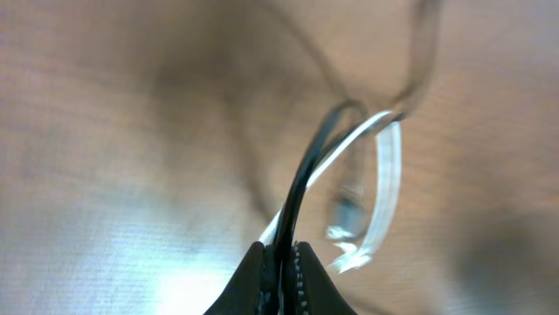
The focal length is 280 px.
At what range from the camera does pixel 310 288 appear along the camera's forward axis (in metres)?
0.064

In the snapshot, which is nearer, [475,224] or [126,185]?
[126,185]

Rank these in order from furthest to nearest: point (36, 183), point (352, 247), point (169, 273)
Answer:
1. point (352, 247)
2. point (169, 273)
3. point (36, 183)

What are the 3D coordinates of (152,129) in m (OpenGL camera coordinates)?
(-0.072, 0.016, -0.158)

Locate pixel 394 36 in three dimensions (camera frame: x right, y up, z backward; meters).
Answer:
(0.080, 0.087, -0.201)

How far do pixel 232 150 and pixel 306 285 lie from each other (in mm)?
117

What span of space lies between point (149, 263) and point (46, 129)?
89mm

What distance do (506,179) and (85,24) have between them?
32.7cm

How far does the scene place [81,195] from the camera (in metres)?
0.150

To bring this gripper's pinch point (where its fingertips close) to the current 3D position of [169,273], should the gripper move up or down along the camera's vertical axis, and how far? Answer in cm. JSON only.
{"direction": "down", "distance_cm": 3.4}

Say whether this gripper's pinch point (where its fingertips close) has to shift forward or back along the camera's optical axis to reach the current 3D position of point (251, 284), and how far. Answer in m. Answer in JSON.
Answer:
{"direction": "back", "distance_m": 0.030}

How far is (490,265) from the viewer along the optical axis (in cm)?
24.8

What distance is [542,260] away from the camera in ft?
0.880

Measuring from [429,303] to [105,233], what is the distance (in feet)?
0.796

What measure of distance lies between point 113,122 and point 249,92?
0.077 metres

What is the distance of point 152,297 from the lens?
0.540ft

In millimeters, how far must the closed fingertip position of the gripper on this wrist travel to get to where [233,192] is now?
85

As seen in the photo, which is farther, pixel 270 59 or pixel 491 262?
pixel 491 262

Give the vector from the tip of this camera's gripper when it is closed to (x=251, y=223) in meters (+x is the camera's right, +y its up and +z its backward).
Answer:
(-0.018, -0.007, -0.084)

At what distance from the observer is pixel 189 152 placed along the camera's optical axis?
0.165 m

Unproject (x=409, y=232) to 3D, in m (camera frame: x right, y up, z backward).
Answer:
(0.098, -0.057, -0.217)

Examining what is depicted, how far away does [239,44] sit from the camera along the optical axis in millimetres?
169

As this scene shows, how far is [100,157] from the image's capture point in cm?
15.1

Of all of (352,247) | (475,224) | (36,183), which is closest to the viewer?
(36,183)

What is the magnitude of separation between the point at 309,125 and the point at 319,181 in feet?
0.124

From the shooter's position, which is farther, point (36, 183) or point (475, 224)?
point (475, 224)

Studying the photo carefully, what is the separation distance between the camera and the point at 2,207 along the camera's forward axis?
0.140m
